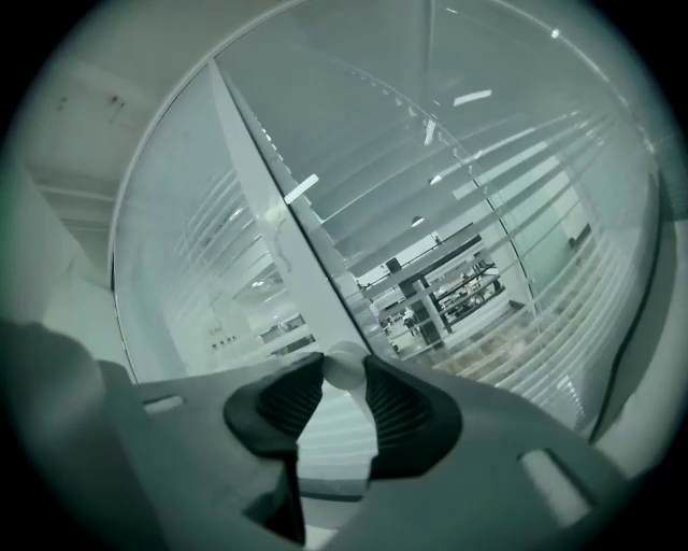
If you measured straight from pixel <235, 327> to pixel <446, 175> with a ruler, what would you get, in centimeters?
Approx. 28.8 centimeters

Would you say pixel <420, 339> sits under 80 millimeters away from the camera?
Nope

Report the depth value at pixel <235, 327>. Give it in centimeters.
Approx. 18.4 centimeters

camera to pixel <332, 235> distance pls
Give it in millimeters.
Approx. 142 millimeters

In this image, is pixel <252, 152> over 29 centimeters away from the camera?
Nope

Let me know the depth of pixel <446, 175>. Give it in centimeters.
Approx. 11.6 centimeters

